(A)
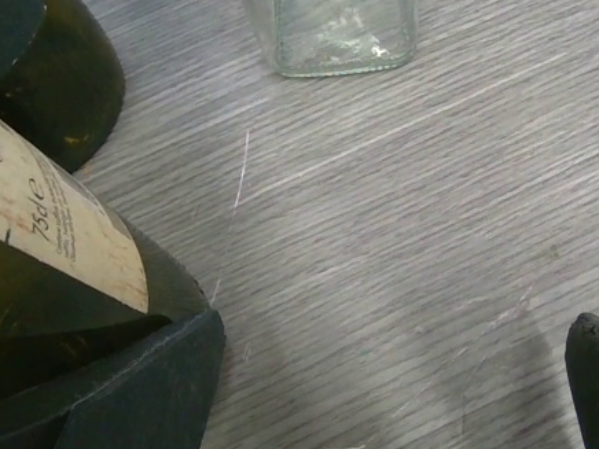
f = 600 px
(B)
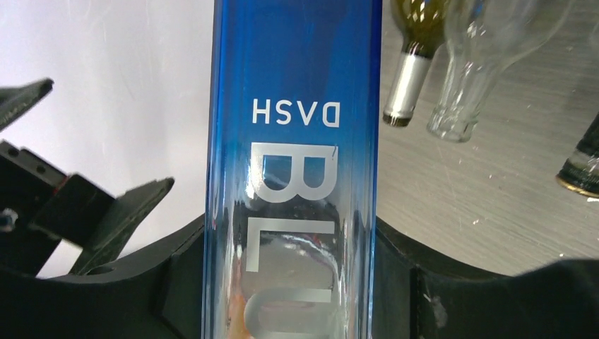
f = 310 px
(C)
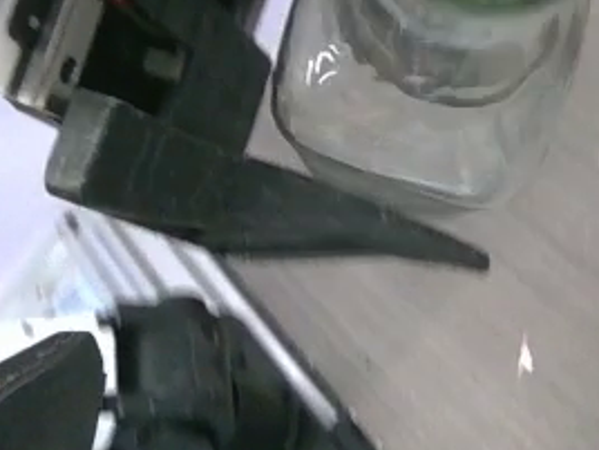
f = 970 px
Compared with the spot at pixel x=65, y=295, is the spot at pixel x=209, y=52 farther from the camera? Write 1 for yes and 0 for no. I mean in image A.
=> 1
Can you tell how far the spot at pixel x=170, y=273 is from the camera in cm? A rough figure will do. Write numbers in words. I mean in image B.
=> Eight centimetres.
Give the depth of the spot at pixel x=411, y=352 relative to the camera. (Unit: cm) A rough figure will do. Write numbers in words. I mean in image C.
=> Fifty-nine centimetres.
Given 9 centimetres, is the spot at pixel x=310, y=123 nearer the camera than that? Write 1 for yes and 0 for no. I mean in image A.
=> 0
